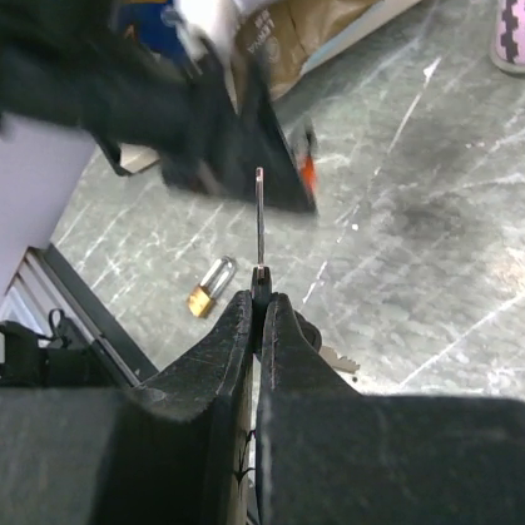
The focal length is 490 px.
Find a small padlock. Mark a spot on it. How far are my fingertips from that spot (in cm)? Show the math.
Where the fingertips would meet: pixel (262, 303), depth ≈ 14.9 cm
Small padlock: pixel (209, 288), depth ≈ 55.9 cm
Forward = object depth − fingertip depth = 55.9 − 14.9 = 41.0 cm
Right of the fingertips ≈ -7.4 cm
Down from the fingertips ≈ 3.5 cm
Straight-line distance = √(forward² + right² + down²) = √(41.0² + (-7.4)² + 3.5²) = 41.8 cm
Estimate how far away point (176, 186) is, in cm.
32.6
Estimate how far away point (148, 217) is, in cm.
66.5
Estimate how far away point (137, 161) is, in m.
0.67
